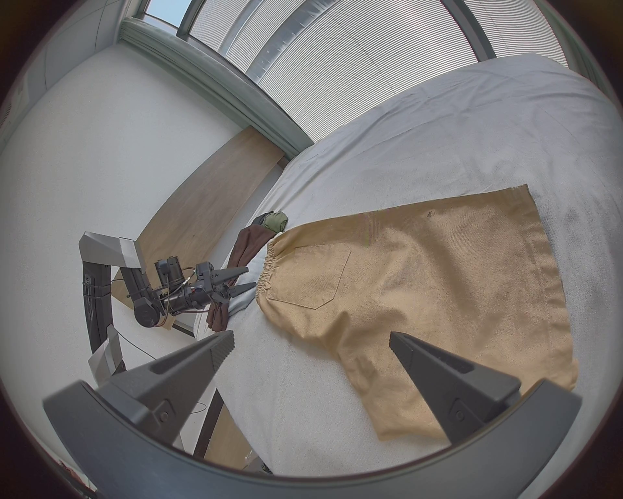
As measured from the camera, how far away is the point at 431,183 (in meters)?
0.229

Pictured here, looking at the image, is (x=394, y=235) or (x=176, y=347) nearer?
(x=394, y=235)

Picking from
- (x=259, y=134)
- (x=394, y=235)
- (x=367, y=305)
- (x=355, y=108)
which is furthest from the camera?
(x=259, y=134)

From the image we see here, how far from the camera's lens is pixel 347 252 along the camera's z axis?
26.6 cm

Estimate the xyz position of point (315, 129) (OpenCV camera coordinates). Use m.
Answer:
(0.039, -0.939, 1.145)

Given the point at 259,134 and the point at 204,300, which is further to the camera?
the point at 259,134

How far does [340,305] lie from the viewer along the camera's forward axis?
202mm

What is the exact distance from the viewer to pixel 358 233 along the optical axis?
0.270 meters

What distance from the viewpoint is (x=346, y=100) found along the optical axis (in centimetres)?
88.6

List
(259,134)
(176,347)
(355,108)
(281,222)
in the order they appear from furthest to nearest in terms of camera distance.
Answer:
(259,134)
(355,108)
(176,347)
(281,222)

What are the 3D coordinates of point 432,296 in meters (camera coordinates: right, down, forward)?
(0.131, 0.050, 0.152)

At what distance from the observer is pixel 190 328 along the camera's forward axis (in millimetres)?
769

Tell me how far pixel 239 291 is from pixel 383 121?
0.768 metres

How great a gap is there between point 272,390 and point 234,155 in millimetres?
1322

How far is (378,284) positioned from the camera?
0.179 m

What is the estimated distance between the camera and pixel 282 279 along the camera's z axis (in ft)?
1.006

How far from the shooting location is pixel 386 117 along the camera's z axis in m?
0.519

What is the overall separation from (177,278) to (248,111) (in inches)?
52.35

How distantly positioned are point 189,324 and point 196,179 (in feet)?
2.841

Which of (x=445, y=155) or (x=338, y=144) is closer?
(x=445, y=155)

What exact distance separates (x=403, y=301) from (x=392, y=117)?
672 mm

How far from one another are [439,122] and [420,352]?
499 millimetres

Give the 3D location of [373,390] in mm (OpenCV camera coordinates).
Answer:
(57, 127, 119)
